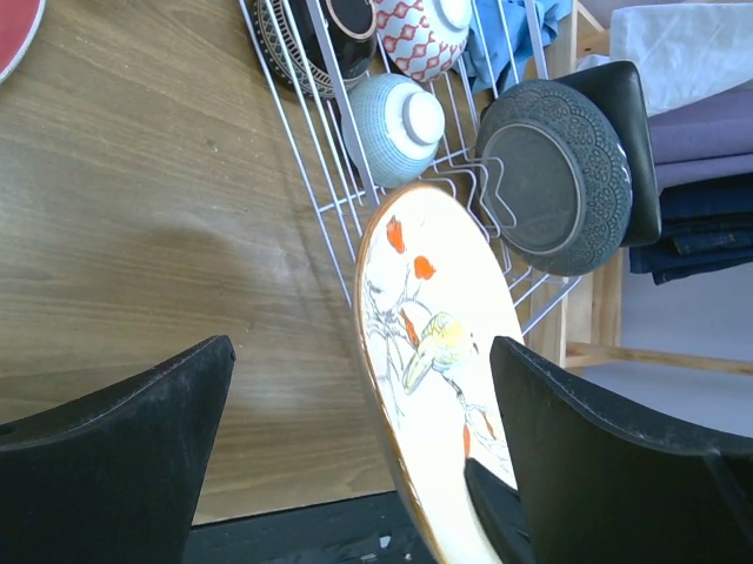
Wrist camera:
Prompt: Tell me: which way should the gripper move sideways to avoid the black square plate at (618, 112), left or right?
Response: Left

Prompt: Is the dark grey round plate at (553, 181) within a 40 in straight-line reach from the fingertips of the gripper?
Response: Yes

